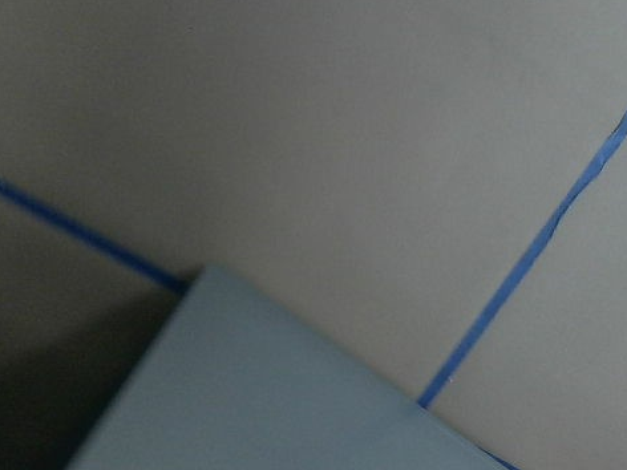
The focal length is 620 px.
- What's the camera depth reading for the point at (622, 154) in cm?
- 38.2 cm
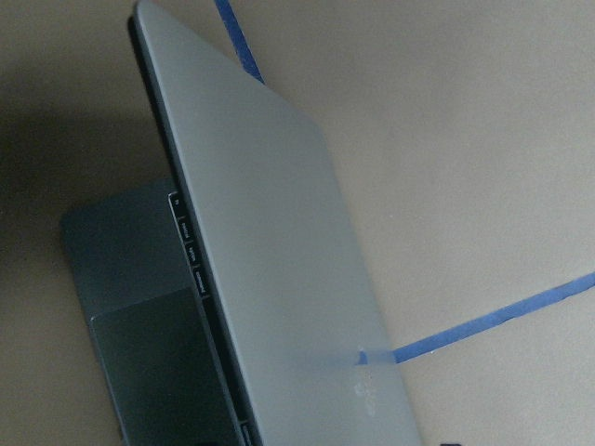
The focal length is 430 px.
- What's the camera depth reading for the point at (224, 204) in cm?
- 12.7 cm
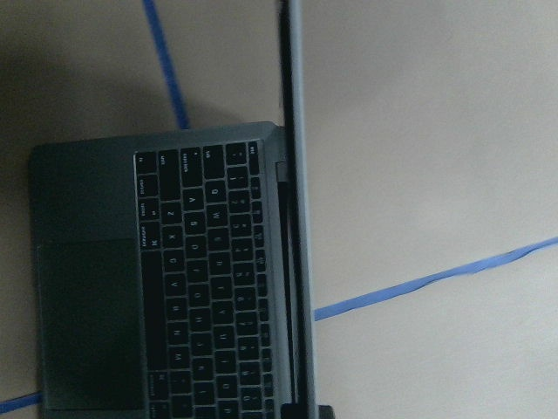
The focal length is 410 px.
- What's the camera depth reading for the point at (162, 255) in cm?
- 31.5 cm
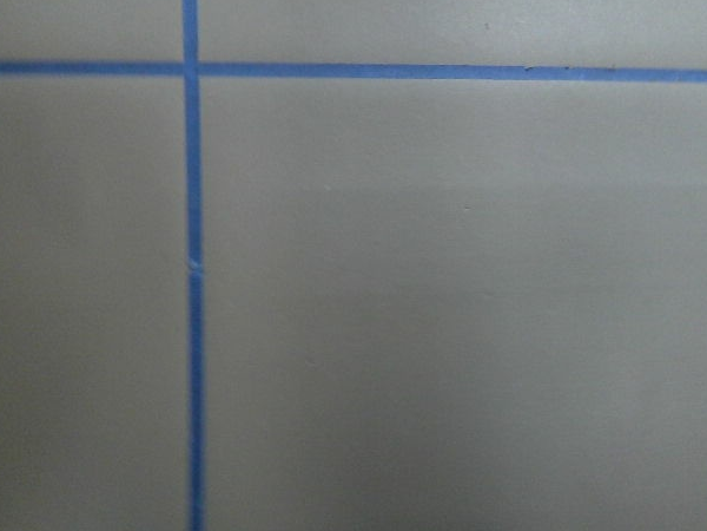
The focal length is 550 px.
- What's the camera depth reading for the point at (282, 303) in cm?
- 38.3 cm
